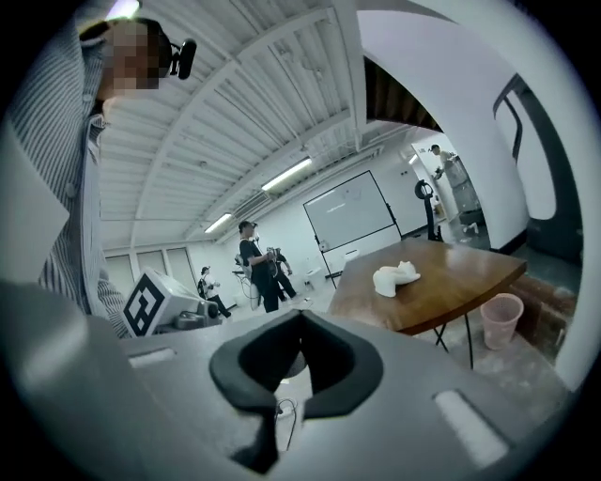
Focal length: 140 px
(1) distance from camera to the point at <412, 199>? Roughly is fine.
Solution: In camera coordinates, the point at <412, 199> has a depth of 2.9 m.
(2) Could you estimate how far the soap at <395, 278> is from the camera? Roughly is fine.
Solution: The camera is separated from the soap at <395, 278> by 0.4 m.
(3) How far away does the point at <342, 171> sit from the point where this was shot? Roughly is fine.
Solution: Measured from the camera, the point at <342, 171> is 3.6 m away.
(4) Who's farther from the camera here, the point at <202, 321> or the point at <222, 122>?
Solution: Of the point at <202, 321> and the point at <222, 122>, the one farther from the camera is the point at <222, 122>.
(5) Does the point at <342, 147> or the point at <306, 252> sit farther from the camera?
Solution: Between the point at <342, 147> and the point at <306, 252>, the object deeper in the scene is the point at <306, 252>.
(6) Quick check: how far is the point at <412, 199> from the point at <278, 188>? Roughly is fine.
Solution: Measured point to point, the point at <412, 199> and the point at <278, 188> are 3.6 m apart.
(7) What's the camera depth reading for the point at <278, 188>? Roughly is fine.
Solution: The estimated depth of the point at <278, 188> from the camera is 3.9 m.
(8) Using depth, how far is the point at <306, 252> from the soap at <395, 278>? Roughly is fine.
Solution: From the point at <306, 252> to the soap at <395, 278> it is 3.7 m.
